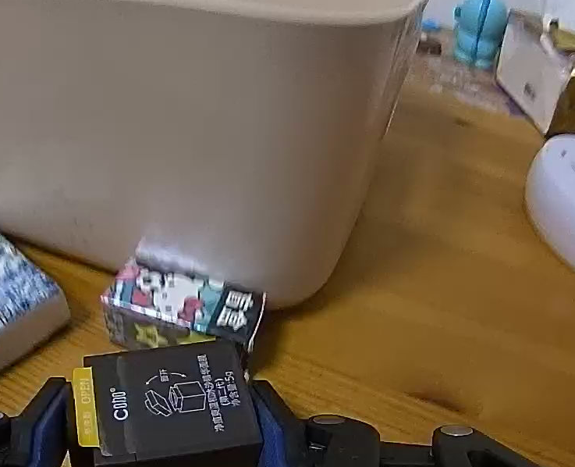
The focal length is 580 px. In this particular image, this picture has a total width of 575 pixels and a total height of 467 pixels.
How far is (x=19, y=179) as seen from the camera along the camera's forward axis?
7.59 inches

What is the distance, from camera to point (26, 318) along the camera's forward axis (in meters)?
0.18

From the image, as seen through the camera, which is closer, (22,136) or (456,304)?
(22,136)

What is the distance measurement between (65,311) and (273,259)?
75 millimetres

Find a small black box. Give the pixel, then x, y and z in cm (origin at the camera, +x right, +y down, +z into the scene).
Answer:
(178, 426), at (-2.1, 3.8, 11.0)

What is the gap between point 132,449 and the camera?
10.5 cm

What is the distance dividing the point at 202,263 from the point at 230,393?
0.08 metres

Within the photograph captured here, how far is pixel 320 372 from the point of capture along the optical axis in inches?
7.98

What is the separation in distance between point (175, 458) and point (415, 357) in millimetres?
130

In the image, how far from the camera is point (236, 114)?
0.15 m

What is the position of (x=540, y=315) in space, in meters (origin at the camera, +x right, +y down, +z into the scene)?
(0.116, 0.035, 0.245)

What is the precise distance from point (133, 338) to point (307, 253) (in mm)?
66

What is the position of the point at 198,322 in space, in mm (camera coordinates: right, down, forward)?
(-28, 28, 181)

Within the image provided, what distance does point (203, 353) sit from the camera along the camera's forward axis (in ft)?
0.41

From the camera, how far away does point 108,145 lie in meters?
0.17

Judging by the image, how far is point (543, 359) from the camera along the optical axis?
0.22 meters

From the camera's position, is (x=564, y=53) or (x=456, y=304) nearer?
(x=456, y=304)
